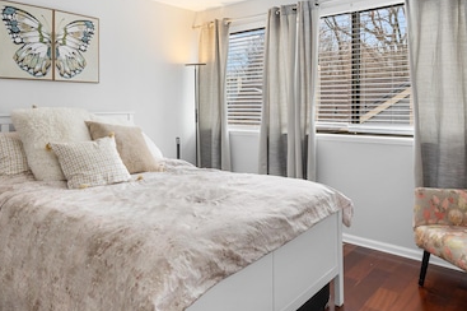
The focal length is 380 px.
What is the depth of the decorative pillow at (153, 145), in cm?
323.3
